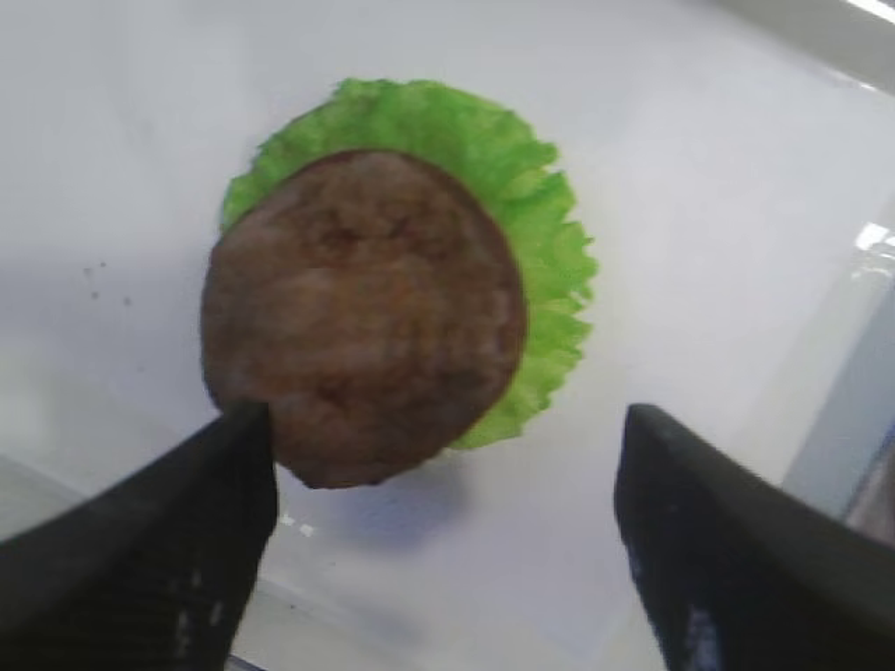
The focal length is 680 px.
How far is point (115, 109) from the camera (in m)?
0.22
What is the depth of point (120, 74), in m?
0.22
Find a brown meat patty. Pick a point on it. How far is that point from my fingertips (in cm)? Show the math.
Where the fingertips would meet: at (448, 454), depth ≈ 12.2 cm
Brown meat patty: at (365, 304), depth ≈ 18.5 cm
Forward = object depth - fingertip depth = 18.5 - 12.2 = 6.3 cm
Right of the fingertips ≈ -2.3 cm
Down from the fingertips ≈ -2.8 cm
Total distance = √(forward² + right² + down²) = √(6.3² + (-2.3)² + (-2.8)²) = 7.3 cm
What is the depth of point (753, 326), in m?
0.22
